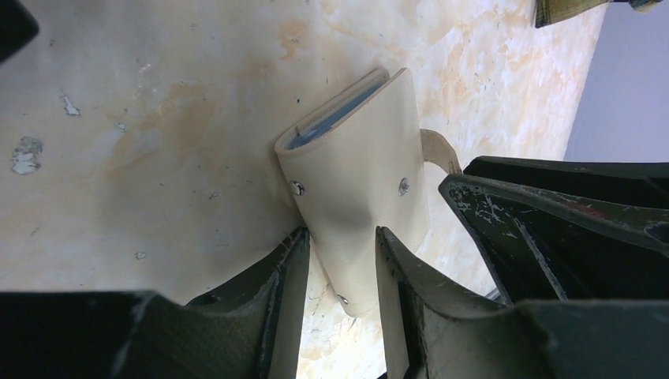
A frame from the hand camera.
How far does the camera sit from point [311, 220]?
About 14.1 cm from the camera.
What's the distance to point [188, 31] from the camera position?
The camera is 9.8 cm from point [188, 31].
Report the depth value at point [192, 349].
Around 4.3 cm.
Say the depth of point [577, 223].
The camera is 10.5 cm from point [577, 223].
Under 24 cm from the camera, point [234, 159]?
yes
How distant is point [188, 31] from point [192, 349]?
It comes to 9.0 cm.
